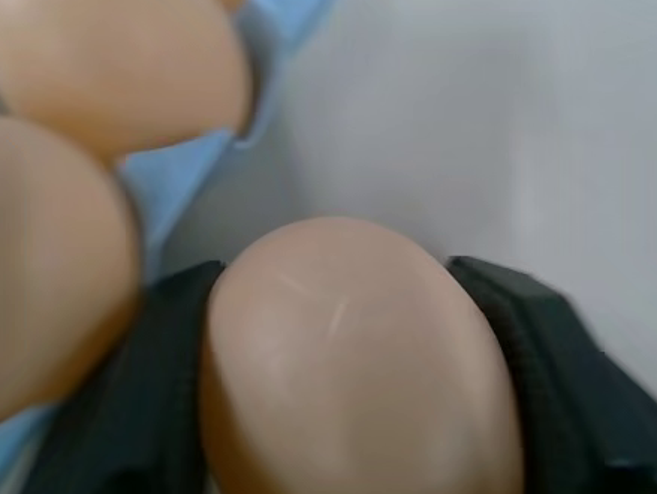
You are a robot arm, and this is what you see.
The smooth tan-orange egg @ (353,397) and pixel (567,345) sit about 2.6 cm from each other.
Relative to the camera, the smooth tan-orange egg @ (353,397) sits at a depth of 6.3 cm.
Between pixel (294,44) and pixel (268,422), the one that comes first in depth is pixel (268,422).
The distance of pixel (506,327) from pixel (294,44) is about 6.3 cm.
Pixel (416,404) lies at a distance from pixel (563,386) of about 1.6 cm.
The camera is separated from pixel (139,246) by 7.8 cm.
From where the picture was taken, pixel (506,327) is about 7.4 cm away.
